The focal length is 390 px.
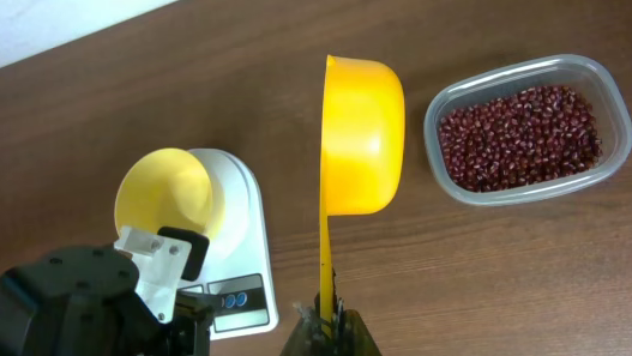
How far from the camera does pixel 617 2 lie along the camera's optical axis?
39.7 cm

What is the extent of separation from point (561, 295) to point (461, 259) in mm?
95

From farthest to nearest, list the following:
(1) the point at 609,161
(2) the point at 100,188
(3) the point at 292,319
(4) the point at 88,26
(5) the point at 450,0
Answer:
(4) the point at 88,26, (2) the point at 100,188, (5) the point at 450,0, (3) the point at 292,319, (1) the point at 609,161

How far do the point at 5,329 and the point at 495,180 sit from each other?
0.37m

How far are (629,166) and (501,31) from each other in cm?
19.3

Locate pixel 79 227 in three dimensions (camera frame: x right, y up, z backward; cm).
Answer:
(-32.6, -6.8, -55.2)

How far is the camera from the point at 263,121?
0.50 meters

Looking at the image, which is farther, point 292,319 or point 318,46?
point 318,46

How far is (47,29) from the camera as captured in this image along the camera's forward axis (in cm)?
62.2

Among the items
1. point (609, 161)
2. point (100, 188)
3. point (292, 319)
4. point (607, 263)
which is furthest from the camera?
point (100, 188)

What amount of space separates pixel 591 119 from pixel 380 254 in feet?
0.78

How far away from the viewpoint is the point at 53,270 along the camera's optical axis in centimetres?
23.4

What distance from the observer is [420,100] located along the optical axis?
0.44 m

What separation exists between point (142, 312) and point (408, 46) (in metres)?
0.39

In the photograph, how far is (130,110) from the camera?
57.5 cm

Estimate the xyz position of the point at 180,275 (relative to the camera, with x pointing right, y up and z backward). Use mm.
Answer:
(-113, -82, -331)

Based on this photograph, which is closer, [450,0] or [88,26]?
[450,0]

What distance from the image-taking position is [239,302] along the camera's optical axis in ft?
1.41

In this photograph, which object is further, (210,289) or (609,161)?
(210,289)

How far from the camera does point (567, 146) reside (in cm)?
34.1

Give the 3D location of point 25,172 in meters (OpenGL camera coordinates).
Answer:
(-0.441, 0.009, -0.612)

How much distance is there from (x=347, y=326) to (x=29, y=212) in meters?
0.66

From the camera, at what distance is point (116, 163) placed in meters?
0.56
